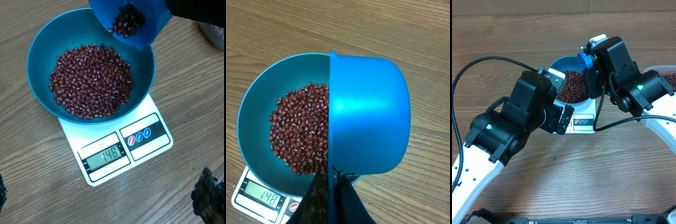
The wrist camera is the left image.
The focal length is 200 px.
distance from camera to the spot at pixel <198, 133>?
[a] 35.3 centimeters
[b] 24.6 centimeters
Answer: [a]
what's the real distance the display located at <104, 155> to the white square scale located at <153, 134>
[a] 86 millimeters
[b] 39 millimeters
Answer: [a]
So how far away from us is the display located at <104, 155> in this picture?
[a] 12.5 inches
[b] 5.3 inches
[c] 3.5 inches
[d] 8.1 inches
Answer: [a]
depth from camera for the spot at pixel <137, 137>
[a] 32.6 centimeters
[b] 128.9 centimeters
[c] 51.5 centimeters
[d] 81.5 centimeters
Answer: [a]
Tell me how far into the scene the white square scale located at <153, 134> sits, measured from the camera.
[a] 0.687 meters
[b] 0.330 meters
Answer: [b]
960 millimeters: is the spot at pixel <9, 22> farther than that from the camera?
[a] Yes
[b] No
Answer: [b]
